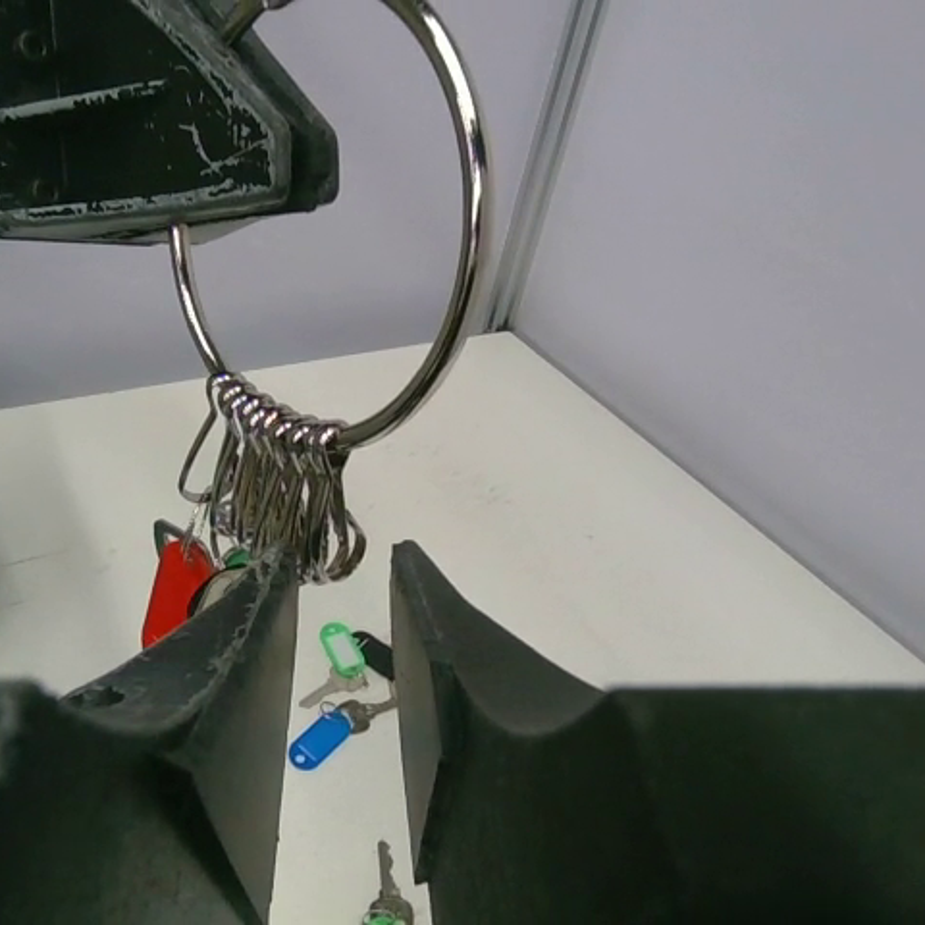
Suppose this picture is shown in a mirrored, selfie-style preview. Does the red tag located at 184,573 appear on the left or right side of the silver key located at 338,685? right
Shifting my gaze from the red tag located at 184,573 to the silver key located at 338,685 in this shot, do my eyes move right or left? right
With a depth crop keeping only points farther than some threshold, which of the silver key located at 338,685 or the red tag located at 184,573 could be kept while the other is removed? the silver key
